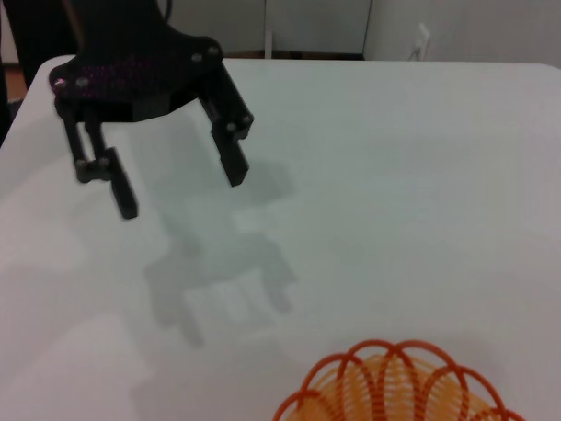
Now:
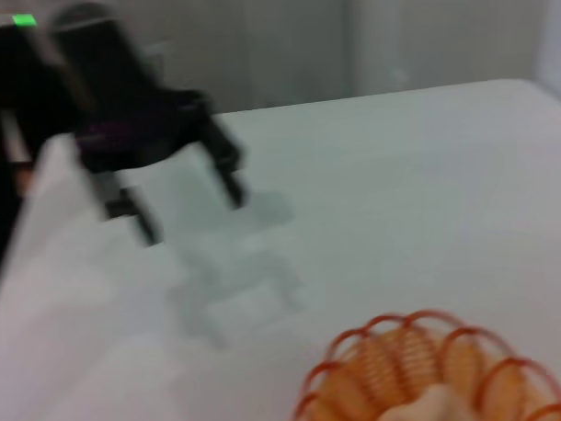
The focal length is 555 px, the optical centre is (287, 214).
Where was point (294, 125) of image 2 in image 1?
[302, 85]
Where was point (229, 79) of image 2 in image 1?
[237, 8]
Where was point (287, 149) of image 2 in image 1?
[291, 112]
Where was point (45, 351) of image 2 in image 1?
[6, 313]
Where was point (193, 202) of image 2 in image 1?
[184, 161]
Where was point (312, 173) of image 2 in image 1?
[314, 144]
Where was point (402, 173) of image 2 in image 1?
[409, 157]
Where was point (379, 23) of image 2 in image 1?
out of view
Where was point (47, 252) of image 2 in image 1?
[20, 197]
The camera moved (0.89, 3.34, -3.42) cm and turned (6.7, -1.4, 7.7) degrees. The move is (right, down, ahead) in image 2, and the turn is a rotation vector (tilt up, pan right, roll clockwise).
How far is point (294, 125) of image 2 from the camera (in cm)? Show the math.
In image 1: (302, 85)
Lens distortion: small
Corrected for the turn = (302, 85) rotated by (-6.7, 1.4, -7.7) degrees = (302, 150)
Disparity in y = 150 − 125 = 25 px
Pixels from centre = 150 − 214 = -64 px
Depth = (focal length × move down − pixels from centre × move ahead) ÷ disparity = (555 × 3.34 − (-64) × (-3.42)) ÷ 25 = (1853.7 − 218.88) ÷ 25 = 1634.82 ÷ 25 = 65.4 cm
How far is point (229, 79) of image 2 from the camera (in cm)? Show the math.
In image 1: (237, 8)
Lens distortion: small
Corrected for the turn = (237, 8) rotated by (-6.7, 1.4, -7.7) degrees = (230, 87)
Disparity in y = 87 − 79 = 8 px, too small to triangulate
Depth by eye ≈ 177.2 cm
